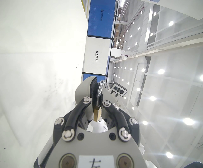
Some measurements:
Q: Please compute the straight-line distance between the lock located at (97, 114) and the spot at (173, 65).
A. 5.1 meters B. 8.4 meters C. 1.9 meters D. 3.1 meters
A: A. 5.1 meters
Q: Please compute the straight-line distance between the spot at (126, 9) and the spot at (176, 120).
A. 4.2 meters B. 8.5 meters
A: B. 8.5 meters
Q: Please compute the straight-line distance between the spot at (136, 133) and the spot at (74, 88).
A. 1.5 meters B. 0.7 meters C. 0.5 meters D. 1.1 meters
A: C. 0.5 meters
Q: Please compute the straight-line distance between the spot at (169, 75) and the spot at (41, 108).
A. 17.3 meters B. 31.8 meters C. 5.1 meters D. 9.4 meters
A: C. 5.1 meters
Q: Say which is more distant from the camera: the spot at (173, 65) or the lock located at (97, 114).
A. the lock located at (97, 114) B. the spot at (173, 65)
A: B. the spot at (173, 65)
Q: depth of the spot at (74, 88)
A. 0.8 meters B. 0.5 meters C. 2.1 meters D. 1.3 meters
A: B. 0.5 meters
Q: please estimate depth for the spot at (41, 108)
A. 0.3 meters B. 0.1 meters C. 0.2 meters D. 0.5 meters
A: C. 0.2 meters
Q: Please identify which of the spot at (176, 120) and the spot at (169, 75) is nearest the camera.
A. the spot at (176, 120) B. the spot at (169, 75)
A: A. the spot at (176, 120)
